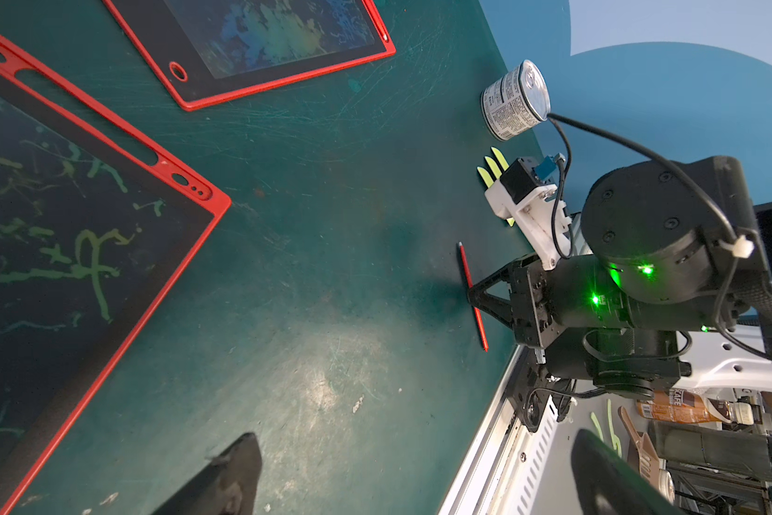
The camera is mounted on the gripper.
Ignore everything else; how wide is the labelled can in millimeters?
89 mm

